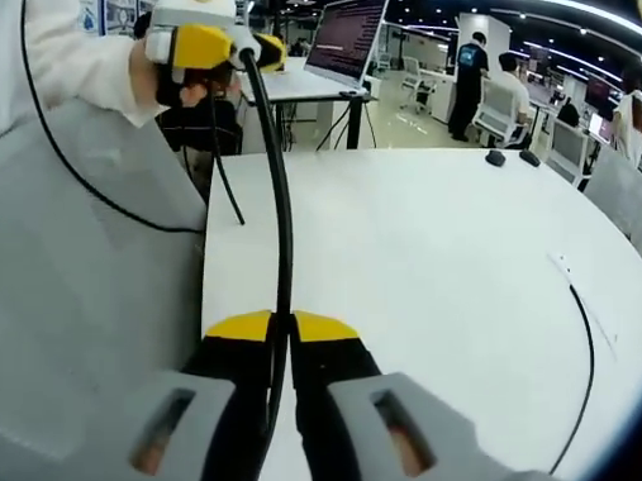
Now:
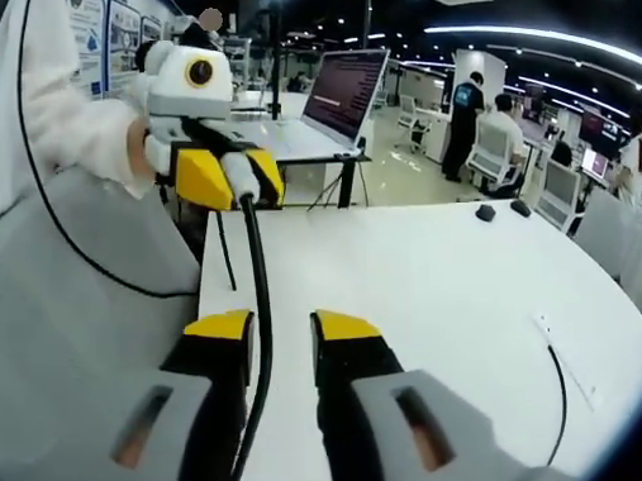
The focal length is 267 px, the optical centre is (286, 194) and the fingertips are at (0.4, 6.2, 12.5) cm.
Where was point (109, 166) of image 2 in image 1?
[111, 94]
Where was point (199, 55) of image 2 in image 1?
out of view
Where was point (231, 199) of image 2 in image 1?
[229, 49]
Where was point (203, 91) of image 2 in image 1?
[207, 5]
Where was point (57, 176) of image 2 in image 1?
[57, 108]
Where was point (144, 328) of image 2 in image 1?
[147, 262]
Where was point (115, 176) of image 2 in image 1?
[117, 105]
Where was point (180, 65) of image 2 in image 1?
out of view
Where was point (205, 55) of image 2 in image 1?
out of view
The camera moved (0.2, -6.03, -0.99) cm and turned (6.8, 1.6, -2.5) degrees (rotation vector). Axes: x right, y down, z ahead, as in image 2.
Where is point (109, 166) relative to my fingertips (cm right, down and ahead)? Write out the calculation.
In image 1: (111, 94)
Lens distortion: too large to triangulate
Estimated depth: about 25.8 cm
Right of the camera: about -20.3 cm
Down from the camera: about -3.3 cm
From the fingertips = (right, down, depth) - fingertips = (-20.3, -3.3, 25.8) - (0.4, 6.2, 12.5) = (-20.7, -9.5, 13.3) cm
Between the fingers? no
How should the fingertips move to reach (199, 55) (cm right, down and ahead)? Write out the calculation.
In image 1: out of view, so can't triangulate
Estimated depth: about 20.4 cm
Right of the camera: about -7.7 cm
Down from the camera: about -12.3 cm
From the fingertips = (right, down, depth) - fingertips = (-7.7, -12.3, 20.4) - (0.4, 6.2, 12.5) = (-8.1, -18.5, 7.9) cm
Between the fingers? no
